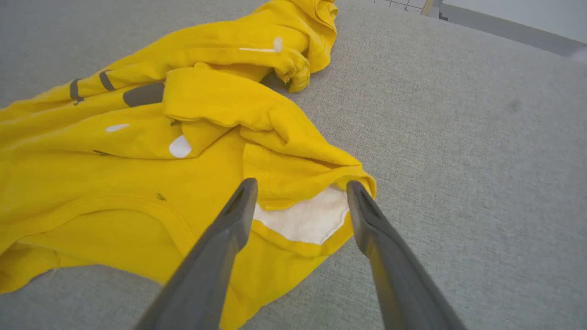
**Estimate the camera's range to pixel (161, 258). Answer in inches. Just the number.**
5.6

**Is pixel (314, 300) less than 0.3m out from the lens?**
Yes.

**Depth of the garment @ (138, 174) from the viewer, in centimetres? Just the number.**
15.6

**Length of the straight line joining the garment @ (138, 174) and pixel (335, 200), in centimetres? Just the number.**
13.7

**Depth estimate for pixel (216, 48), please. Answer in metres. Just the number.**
0.166

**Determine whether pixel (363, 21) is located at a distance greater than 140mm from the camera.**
Yes.

